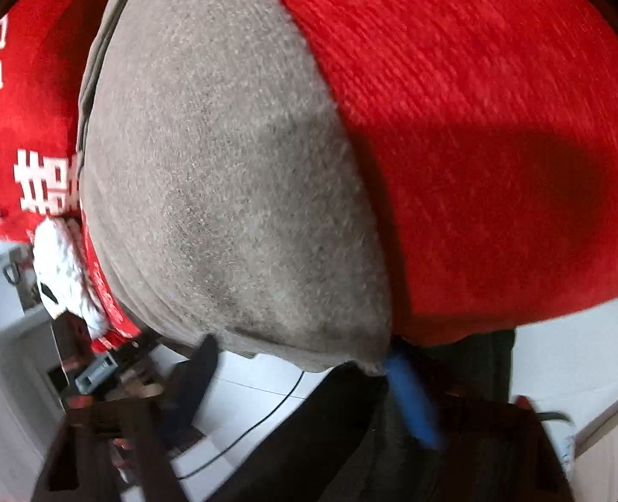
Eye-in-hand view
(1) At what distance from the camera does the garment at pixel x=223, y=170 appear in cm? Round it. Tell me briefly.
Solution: Roughly 7 centimetres from the viewpoint.
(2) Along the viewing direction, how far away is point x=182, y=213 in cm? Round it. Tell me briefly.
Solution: Somewhere near 9 centimetres.
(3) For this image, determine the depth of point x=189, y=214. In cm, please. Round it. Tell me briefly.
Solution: The depth is 9 centimetres.
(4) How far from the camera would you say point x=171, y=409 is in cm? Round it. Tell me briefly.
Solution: It's roughly 6 centimetres from the lens.
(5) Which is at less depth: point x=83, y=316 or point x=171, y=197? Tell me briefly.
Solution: Point x=171, y=197 is nearer the lens.
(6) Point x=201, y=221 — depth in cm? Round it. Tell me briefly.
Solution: The camera is 9 centimetres from point x=201, y=221.
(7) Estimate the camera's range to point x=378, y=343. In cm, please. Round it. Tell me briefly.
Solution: 8 centimetres.
